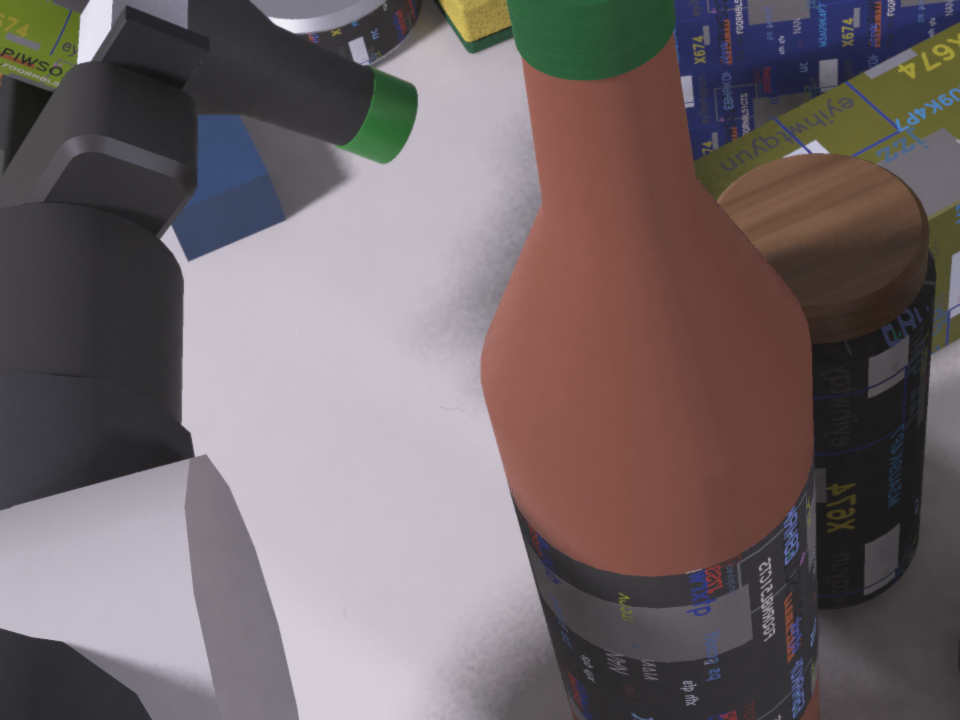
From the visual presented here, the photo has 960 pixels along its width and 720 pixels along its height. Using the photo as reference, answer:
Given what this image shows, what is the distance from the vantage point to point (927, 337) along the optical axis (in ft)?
1.487

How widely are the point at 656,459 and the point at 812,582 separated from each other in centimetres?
10.3

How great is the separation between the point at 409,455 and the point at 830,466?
0.185 meters

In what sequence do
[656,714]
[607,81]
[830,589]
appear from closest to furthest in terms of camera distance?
1. [607,81]
2. [656,714]
3. [830,589]

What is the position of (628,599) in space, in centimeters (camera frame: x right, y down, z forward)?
(3.5, 5.7, 39.8)

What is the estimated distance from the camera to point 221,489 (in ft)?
1.315

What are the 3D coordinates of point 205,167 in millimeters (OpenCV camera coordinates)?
(-112, -79, 681)

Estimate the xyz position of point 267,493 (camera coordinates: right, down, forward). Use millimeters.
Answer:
(-78, 49, 609)

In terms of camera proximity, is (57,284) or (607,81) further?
(57,284)

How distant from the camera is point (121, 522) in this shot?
353 millimetres

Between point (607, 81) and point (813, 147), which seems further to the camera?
point (813, 147)

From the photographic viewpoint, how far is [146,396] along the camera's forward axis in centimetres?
41.2

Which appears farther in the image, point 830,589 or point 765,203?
point 830,589

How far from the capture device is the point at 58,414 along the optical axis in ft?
1.275

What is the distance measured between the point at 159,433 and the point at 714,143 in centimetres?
32.0

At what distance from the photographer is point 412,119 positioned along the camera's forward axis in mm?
566

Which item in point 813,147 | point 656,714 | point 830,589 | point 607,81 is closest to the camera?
point 607,81

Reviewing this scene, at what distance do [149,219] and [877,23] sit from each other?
0.296 m

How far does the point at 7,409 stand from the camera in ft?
1.271

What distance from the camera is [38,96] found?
532mm

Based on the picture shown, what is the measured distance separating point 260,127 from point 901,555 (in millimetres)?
349

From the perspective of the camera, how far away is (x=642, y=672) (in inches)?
16.81

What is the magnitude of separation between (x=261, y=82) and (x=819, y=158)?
0.186 m
